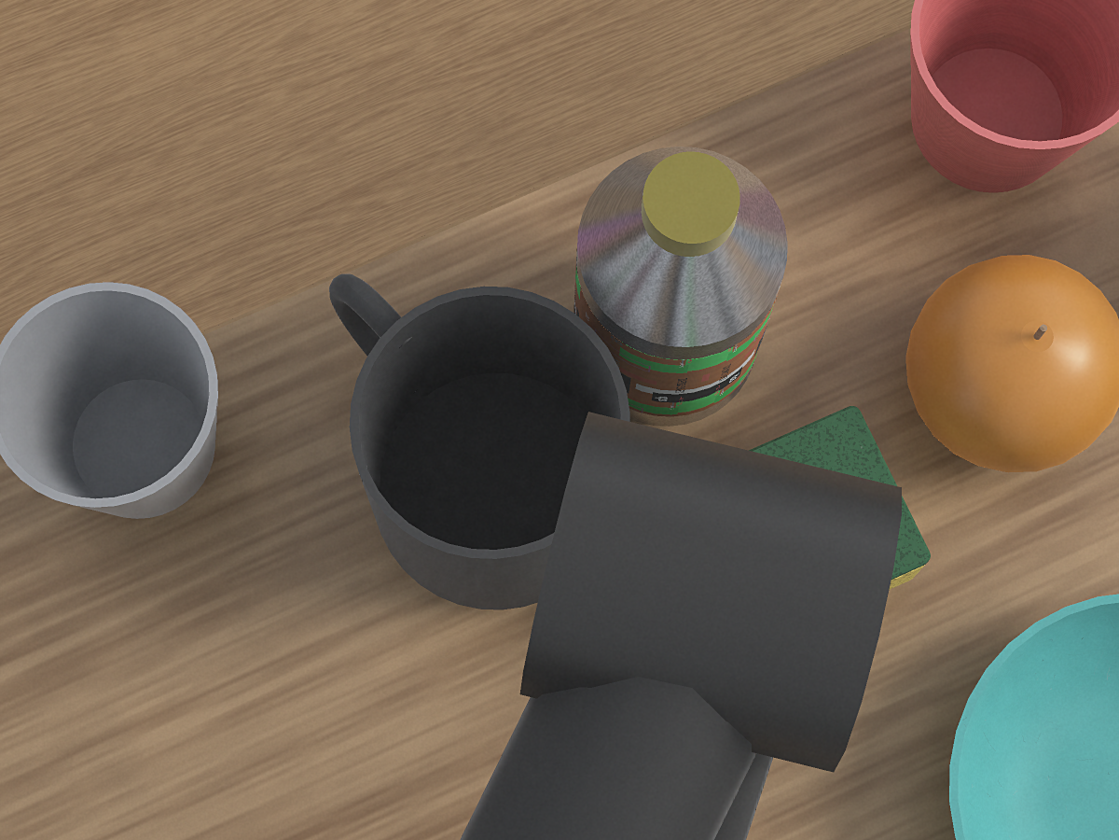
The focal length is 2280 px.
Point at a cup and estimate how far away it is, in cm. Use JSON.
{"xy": [108, 400], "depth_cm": 84.1}
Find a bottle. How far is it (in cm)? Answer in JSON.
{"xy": [680, 278], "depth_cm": 72.1}
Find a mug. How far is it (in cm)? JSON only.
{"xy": [472, 430], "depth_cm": 84.0}
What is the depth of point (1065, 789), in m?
0.810
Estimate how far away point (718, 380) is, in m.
0.794
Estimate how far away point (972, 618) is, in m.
0.828
